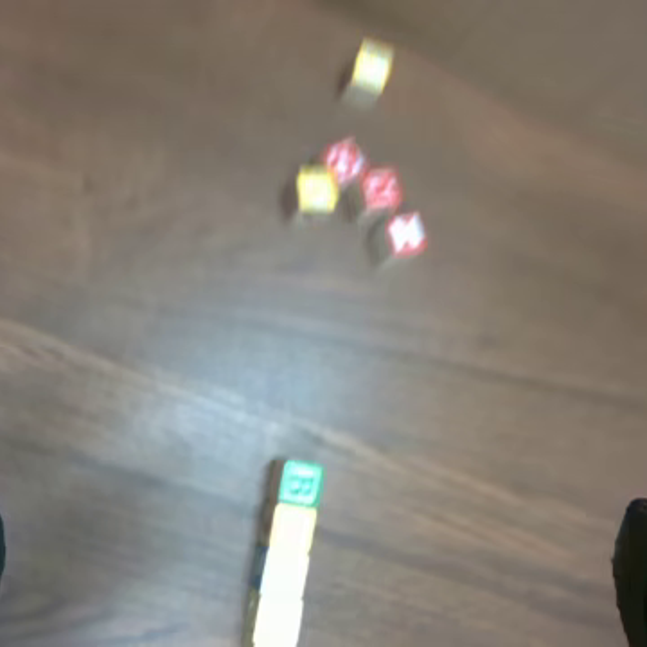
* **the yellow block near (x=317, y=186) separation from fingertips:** 0.39m
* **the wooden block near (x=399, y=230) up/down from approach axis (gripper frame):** down by 0.07m
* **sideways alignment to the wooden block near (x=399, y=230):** right by 0.08m
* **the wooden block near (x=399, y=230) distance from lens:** 0.48m
